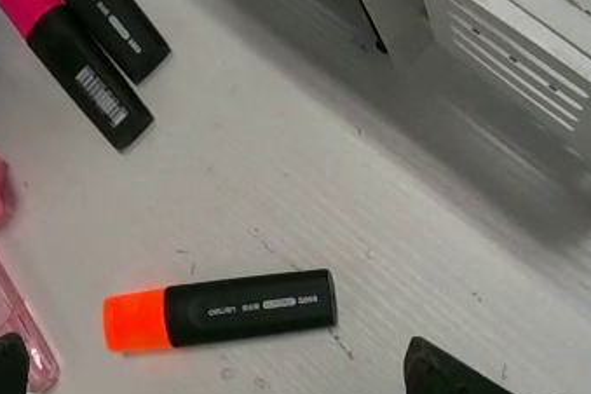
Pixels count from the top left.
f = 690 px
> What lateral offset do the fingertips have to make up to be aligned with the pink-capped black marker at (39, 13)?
left by 0.093 m
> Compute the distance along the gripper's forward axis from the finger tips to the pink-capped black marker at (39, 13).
0.220 m
